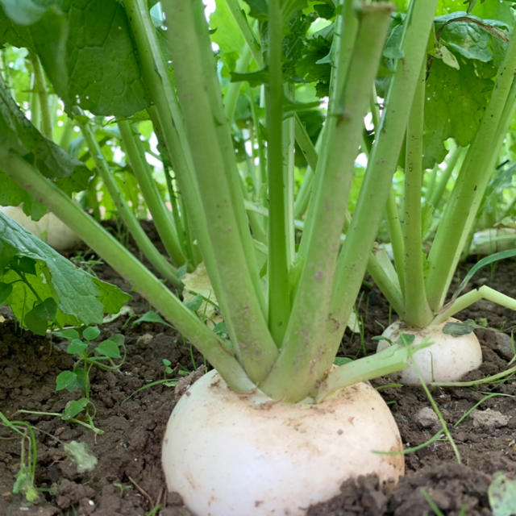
Prompt: Which is farther out, the small pebble near column 489, row 418 or the pale green stem near column 328, row 220?
A) the pale green stem
B) the small pebble
Response: B

Prompt: Whats the length of the pale green stem near column 328, row 220
A) 182 mm
B) 120 mm
Response: A

Prompt: What's the end-to-end length of the small pebble near column 489, row 418?
A) 112 mm
B) 36 mm
C) 64 mm
D) 21 mm
Response: D

Prompt: How much does the round white root vegetable near column 273, row 448 measure along its longest side?
A) 31 mm
B) 110 mm
C) 59 mm
Response: B

Prompt: which one closer to camera, the broad green leaf near column 452, row 107 or the thick green stem near column 224, row 141?
A) the broad green leaf
B) the thick green stem
Response: B

Prompt: Tell me the distance between the broad green leaf near column 452, row 107 and the pale green stem near column 328, row 220.
A) 729 mm
B) 396 mm
C) 116 mm
D) 215 mm
Response: D

Prompt: Compute the depth of the round white root vegetable near column 273, row 448 in camera coordinates.
A) 445 mm
B) 894 mm
C) 1797 mm
Response: A

